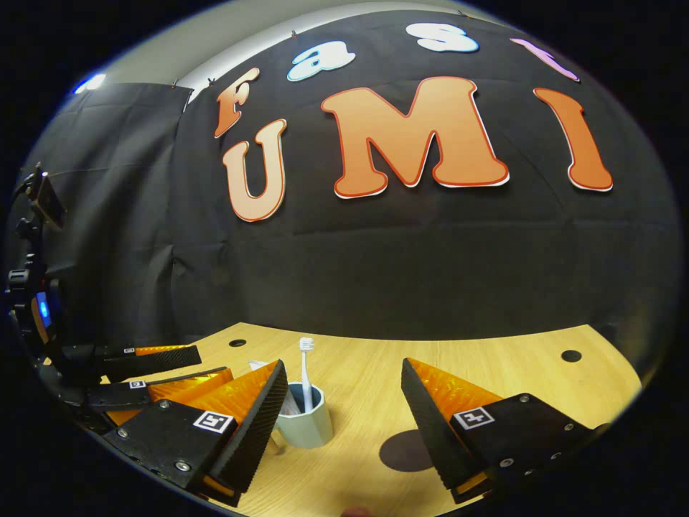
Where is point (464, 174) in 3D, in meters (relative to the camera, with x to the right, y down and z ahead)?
(0.229, -0.183, 0.370)

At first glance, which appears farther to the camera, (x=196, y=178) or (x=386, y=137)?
(x=196, y=178)

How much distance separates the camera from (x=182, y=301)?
72.0 centimetres

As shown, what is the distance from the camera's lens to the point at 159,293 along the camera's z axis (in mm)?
690

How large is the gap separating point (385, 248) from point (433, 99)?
39.6 cm

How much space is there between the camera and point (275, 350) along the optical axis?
559mm

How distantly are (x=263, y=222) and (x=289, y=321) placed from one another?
13.42 inches

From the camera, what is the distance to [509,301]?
39.7cm

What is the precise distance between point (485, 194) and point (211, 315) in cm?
92.8

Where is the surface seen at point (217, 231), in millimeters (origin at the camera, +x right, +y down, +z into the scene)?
(-437, -108, 708)

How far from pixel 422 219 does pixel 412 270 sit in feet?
0.41

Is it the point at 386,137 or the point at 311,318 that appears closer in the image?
the point at 386,137

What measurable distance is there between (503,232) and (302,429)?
0.50 meters

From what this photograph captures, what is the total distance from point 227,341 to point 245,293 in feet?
0.64

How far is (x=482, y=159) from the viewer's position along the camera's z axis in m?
0.34

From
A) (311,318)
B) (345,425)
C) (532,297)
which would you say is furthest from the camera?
(311,318)

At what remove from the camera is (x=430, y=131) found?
370 millimetres

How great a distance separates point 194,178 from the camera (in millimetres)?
685

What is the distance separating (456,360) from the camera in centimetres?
40.1

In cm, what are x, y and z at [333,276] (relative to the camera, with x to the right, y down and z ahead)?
(-2.7, 4.8, 55.8)

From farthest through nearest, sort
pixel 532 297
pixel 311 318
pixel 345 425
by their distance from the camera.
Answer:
pixel 311 318
pixel 532 297
pixel 345 425

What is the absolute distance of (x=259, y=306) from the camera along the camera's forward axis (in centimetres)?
70.2
